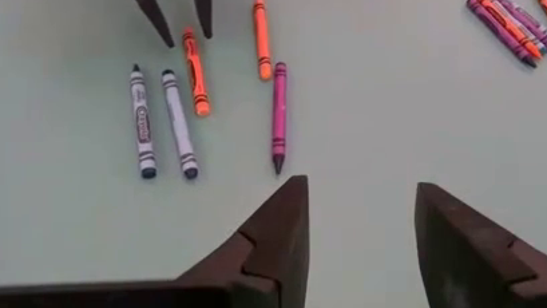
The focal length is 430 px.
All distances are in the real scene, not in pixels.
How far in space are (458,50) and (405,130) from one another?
10.9 cm

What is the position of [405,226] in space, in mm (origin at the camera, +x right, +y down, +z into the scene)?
(75, 41, 239)

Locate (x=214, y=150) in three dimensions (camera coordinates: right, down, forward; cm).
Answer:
(-3.4, -0.2, 26.4)

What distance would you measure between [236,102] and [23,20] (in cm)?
17.2

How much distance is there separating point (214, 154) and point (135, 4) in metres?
0.16

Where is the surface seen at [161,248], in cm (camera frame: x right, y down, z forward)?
(-5.5, 4.6, 22.5)

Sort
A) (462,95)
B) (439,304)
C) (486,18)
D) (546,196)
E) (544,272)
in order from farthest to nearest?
(486,18) → (462,95) → (546,196) → (439,304) → (544,272)

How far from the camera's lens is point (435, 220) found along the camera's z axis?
0.281 ft

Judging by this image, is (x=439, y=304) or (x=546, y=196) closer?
(x=439, y=304)

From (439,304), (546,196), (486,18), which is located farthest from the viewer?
(486,18)

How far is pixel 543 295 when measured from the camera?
0.05 m

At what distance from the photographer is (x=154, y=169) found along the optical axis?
0.25 meters

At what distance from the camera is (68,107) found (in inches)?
11.29

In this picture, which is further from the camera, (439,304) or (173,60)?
(173,60)

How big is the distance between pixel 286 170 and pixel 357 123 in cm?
6.1

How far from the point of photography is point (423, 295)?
0.22m

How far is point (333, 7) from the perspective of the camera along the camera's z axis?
14.11 inches

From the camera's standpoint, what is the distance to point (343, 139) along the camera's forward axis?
274mm

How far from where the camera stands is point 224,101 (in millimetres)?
288

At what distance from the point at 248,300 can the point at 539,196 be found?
0.27 m

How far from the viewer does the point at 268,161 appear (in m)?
0.26

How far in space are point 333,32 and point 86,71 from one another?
18.1 centimetres

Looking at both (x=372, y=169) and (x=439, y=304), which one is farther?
(x=372, y=169)
